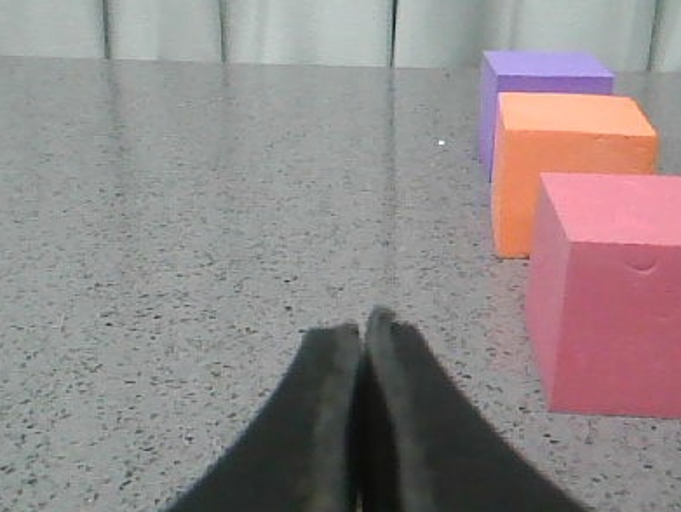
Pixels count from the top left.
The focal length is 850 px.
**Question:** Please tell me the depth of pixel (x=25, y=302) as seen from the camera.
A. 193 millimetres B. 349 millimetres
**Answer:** B

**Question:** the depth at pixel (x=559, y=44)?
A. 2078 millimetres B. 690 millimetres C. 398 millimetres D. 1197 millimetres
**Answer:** B

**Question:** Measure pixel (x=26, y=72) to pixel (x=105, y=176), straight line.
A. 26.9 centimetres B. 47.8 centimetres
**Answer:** A

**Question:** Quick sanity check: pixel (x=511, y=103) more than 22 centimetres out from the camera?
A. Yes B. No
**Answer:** A

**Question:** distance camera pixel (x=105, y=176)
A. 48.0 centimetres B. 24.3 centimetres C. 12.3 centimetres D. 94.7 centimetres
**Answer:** A

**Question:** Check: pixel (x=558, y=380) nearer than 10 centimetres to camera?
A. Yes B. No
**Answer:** B

